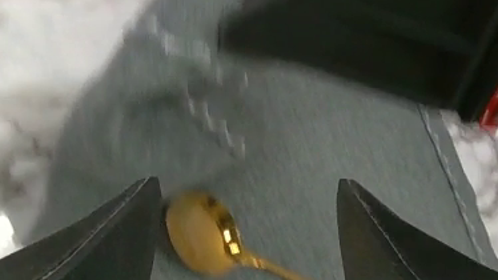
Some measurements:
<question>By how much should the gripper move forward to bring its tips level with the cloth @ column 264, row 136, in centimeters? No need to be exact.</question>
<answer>14</answer>
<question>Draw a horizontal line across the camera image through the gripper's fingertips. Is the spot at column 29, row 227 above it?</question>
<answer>no</answer>
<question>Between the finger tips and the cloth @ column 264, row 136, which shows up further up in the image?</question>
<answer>the cloth @ column 264, row 136</answer>
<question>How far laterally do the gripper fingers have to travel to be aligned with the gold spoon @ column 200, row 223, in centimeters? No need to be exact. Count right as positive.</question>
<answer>-3</answer>
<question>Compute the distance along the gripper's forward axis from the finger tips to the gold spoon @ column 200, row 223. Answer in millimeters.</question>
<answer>60</answer>
